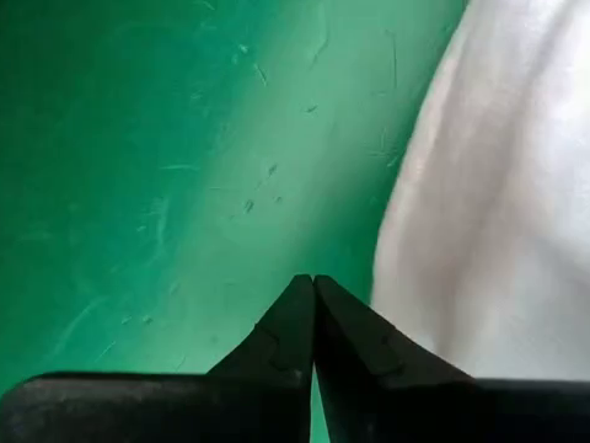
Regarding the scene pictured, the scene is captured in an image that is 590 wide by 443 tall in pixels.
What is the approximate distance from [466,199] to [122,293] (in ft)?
0.41

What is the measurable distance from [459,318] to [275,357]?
89 mm

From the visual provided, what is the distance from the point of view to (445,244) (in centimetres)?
13.0

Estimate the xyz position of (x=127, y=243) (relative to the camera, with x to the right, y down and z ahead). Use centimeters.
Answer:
(-6.3, 0.8, 14.3)

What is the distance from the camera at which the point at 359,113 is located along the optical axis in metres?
0.13

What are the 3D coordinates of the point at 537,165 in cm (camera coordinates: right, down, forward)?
(7.2, -1.7, 12.5)

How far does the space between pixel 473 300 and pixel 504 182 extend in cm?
3.8

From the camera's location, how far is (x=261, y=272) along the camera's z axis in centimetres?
13.8

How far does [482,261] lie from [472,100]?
0.164ft

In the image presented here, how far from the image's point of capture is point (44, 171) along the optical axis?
0.480ft

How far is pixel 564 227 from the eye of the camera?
12.4 centimetres

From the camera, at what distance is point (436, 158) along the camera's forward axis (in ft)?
0.42

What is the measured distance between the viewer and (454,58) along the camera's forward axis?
0.13m

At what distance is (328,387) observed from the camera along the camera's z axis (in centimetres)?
8.2

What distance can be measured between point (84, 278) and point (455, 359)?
0.442 ft

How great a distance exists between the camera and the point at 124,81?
0.14m

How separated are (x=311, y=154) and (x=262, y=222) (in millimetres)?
28

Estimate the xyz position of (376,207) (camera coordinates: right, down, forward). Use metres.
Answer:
(0.026, -0.005, 0.132)
